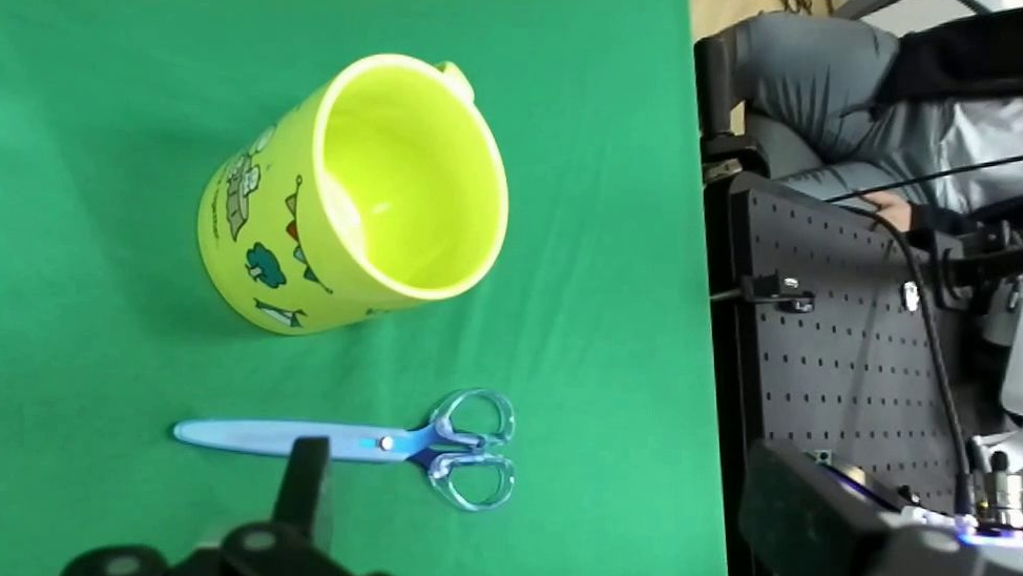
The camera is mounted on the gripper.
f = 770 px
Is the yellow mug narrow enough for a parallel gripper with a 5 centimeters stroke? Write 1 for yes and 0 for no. 0
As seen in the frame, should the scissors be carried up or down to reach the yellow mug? up
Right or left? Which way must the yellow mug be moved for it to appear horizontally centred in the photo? right
